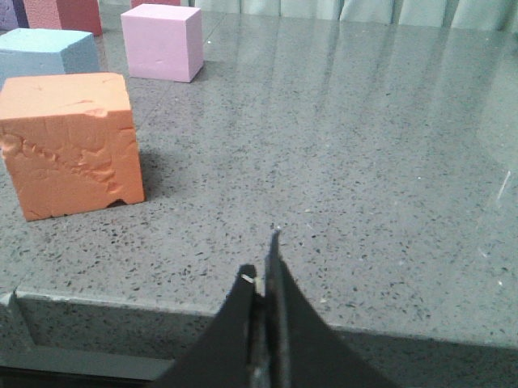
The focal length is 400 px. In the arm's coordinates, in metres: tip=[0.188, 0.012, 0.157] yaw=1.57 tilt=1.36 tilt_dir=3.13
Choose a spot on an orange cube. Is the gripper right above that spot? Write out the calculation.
Orange cube: at (71, 143)
Where the gripper would land: below the picture
Offset right in the picture: about -0.096 m
Offset up in the picture: about 0.102 m
Picture right, in the arm's axes = (cos(yaw), sin(yaw)) = (cos(1.57), sin(1.57)) = (0.001, 1.000)
Picture up, in the arm's axes = (-sin(yaw), cos(yaw)) = (-1.000, 0.001)
Move = offset right * picture right + offset up * picture up = -0.096 * (0.001, 1.000) + 0.102 * (-1.000, 0.001) = (-0.102, -0.096) m
New position = tip + move = (0.188, 0.012) + (-0.102, -0.096) = (0.086, -0.084) m
Distance to move = sqrt((-0.102)^2 + (-0.096)^2) = 0.140 m
Lined up (within 0.02 m)? 0.140 >= 0.02, so no
